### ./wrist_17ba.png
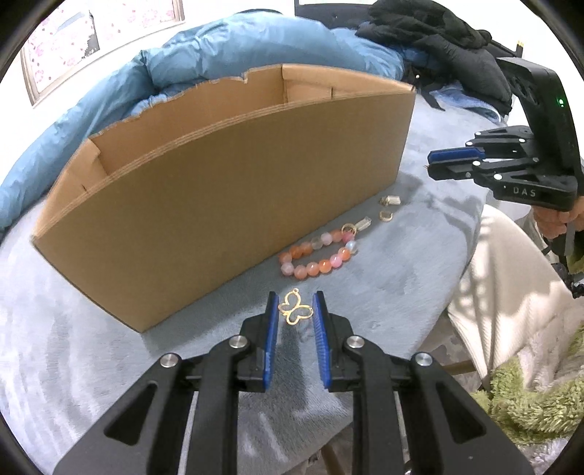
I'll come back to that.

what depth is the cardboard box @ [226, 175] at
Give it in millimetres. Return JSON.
{"answer_mm": 104}
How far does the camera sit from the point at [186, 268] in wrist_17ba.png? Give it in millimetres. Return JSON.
{"answer_mm": 127}
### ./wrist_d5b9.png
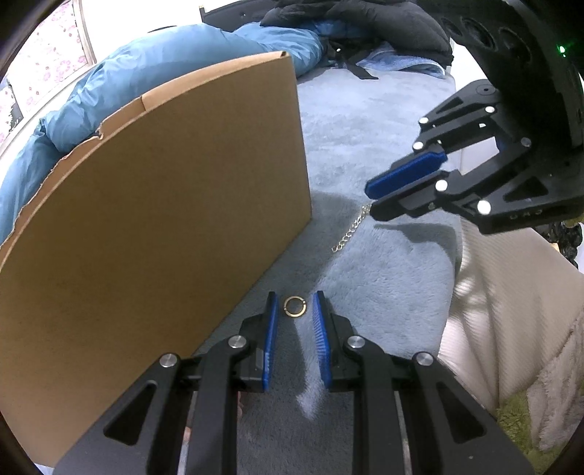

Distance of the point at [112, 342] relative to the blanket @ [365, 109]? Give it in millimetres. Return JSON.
{"answer_mm": 389}
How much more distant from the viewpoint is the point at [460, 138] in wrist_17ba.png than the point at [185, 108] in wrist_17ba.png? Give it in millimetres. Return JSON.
{"answer_mm": 115}
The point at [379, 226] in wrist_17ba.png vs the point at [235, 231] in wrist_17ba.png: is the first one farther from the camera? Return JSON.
{"answer": true}
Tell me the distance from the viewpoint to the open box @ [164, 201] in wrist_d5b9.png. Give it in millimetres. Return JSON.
{"answer_mm": 62}
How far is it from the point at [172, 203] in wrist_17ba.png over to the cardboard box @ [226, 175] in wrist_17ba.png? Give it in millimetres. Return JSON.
{"answer_mm": 30}
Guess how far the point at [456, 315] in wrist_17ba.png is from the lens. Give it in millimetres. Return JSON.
{"answer_mm": 237}
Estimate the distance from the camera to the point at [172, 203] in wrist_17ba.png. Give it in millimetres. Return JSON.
{"answer_mm": 94}
